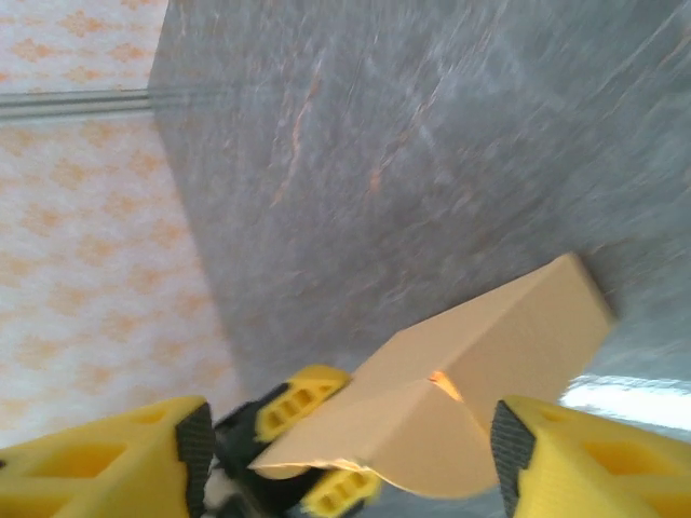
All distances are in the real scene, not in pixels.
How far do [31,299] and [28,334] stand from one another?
0.056 meters

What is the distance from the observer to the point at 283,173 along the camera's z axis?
1.395 feet

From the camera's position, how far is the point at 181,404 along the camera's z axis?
84 millimetres

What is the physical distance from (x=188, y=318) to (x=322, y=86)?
0.611m

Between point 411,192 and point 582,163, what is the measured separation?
0.114m

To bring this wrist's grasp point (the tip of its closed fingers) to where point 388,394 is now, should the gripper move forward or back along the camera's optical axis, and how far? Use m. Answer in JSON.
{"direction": "forward", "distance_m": 0.074}

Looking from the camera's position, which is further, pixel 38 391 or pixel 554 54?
pixel 38 391

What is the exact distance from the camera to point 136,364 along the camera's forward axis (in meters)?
0.752

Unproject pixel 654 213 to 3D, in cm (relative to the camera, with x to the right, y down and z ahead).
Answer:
(12.8, -1.8, 17.5)

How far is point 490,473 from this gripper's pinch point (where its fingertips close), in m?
0.077

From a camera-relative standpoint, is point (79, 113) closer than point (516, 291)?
No

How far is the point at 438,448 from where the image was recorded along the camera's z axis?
13.5cm

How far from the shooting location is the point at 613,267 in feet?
0.635

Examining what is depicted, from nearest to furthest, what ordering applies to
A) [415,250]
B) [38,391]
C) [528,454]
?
[528,454] < [415,250] < [38,391]

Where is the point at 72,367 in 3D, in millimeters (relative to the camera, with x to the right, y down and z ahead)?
(-465, 188, 702)

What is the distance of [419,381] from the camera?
152 mm

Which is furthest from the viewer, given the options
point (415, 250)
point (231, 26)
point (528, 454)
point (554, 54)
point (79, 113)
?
point (79, 113)

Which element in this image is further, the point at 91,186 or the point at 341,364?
the point at 91,186

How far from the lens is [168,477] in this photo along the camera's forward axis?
0.073 m

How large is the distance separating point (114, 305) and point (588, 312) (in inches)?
30.29

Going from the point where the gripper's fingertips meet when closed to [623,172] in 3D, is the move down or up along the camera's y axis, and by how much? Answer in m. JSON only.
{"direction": "up", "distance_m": 0.071}

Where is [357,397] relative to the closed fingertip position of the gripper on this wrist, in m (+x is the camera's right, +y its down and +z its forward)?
(0.003, 0.033, 0.109)

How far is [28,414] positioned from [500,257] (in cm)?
77.2

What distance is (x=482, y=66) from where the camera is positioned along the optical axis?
0.220m

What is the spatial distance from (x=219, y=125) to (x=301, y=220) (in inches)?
7.90

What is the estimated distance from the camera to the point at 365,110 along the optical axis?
30.2 cm

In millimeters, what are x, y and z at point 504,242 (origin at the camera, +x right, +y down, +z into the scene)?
(87, -7, 238)
